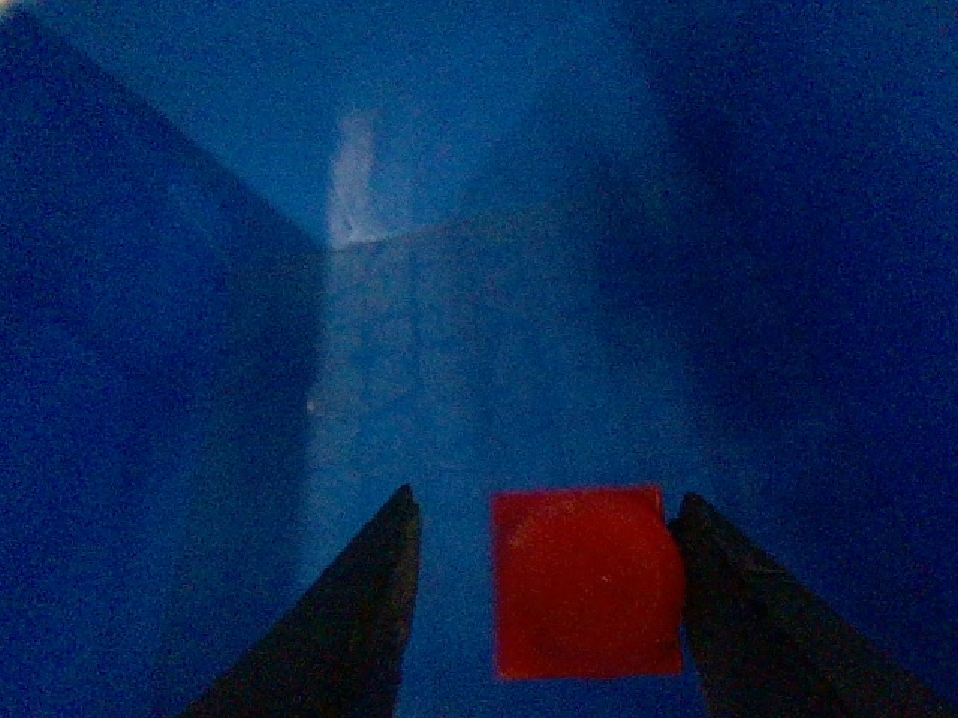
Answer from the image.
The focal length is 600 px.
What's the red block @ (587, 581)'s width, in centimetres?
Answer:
Somewhere near 2.8 centimetres.
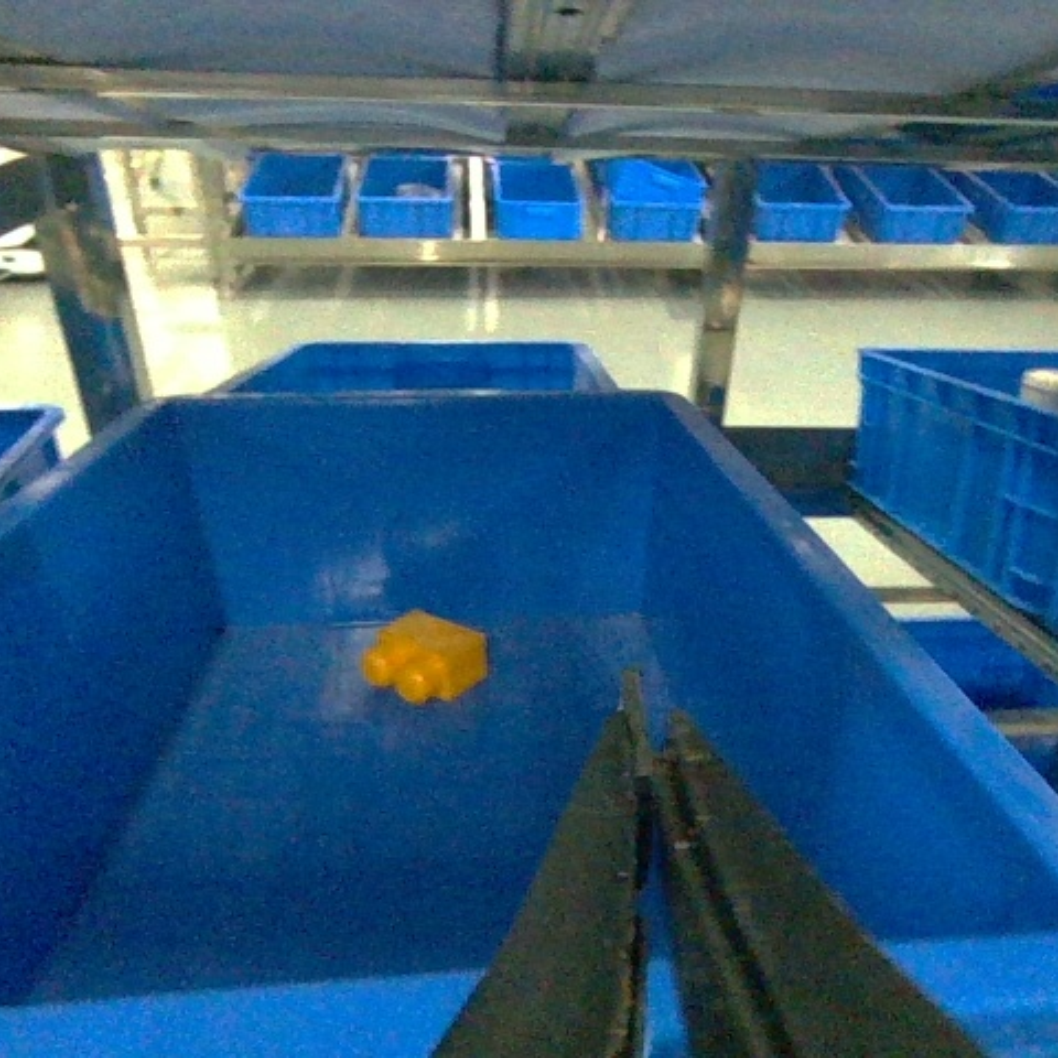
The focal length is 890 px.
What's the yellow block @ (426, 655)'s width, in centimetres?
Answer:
Somewhere near 7.2 centimetres.
